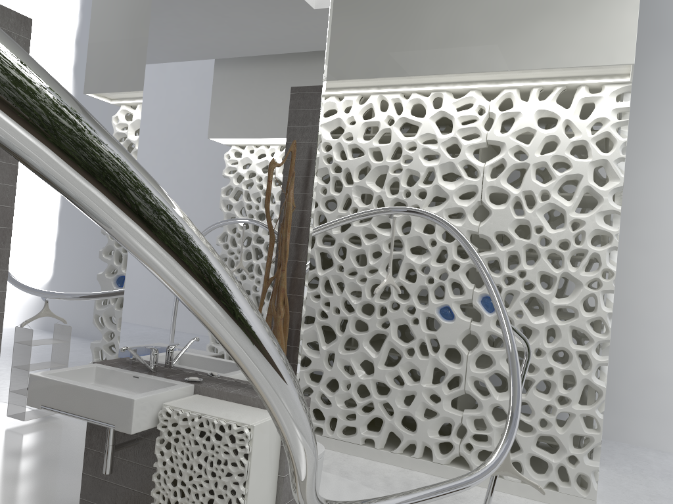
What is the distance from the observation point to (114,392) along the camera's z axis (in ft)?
8.19

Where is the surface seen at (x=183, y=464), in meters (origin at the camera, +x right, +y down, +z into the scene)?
(-0.71, 0.98, 2.70)

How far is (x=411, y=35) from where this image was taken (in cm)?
450

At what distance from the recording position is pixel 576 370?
4.26 meters

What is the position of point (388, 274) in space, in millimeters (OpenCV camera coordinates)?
(373, 164, 4210)

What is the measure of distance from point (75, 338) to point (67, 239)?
167 centimetres

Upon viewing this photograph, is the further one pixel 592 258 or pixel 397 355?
pixel 397 355

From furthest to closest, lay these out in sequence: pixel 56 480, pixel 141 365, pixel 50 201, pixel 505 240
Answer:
pixel 50 201
pixel 505 240
pixel 56 480
pixel 141 365

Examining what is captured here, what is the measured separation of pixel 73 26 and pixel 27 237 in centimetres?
371

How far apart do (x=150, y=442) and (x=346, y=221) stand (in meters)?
2.13

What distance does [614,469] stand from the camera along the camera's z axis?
5.22 meters

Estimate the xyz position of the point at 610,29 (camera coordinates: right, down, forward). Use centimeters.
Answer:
(184, -149, 390)

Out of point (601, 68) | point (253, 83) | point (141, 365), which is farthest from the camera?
point (601, 68)

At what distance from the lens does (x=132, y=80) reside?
5.70 m

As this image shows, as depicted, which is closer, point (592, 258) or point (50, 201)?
point (592, 258)

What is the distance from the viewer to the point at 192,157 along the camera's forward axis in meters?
3.01

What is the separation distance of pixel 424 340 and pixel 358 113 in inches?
79.9

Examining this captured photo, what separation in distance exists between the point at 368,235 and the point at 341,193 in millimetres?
530

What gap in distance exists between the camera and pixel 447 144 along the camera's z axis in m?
4.78

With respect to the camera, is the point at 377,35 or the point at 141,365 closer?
the point at 141,365

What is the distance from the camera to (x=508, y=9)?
419 centimetres

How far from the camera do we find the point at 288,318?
2.72 meters

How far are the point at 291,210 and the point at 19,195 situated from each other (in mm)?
9313
